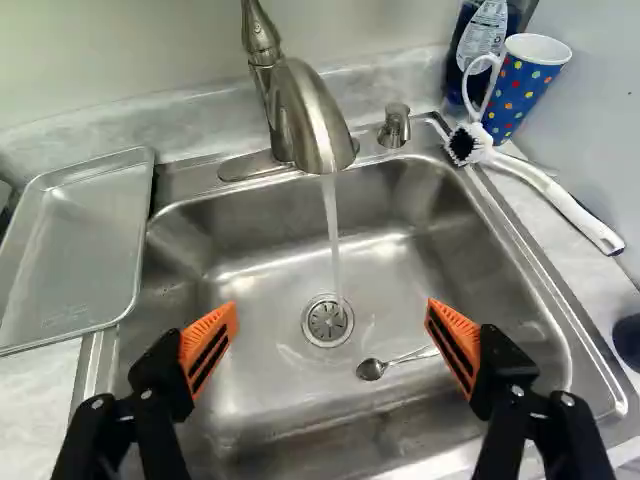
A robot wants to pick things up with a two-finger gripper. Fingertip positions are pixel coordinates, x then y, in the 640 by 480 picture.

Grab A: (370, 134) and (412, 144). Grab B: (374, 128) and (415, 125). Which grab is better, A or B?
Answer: B

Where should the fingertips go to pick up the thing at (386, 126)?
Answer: [[377, 124], [416, 129]]

